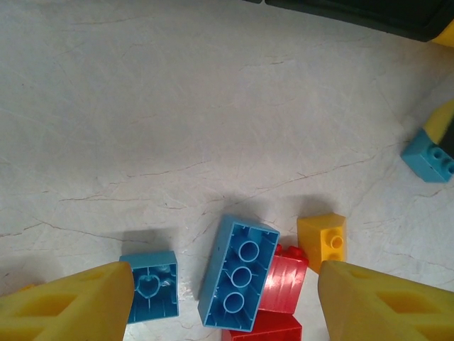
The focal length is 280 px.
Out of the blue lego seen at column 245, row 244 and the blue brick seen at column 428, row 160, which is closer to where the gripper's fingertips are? blue lego
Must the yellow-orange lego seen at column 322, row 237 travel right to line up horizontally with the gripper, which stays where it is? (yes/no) No
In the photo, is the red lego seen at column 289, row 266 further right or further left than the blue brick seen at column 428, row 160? left
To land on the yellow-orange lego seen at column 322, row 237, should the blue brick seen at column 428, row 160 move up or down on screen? down
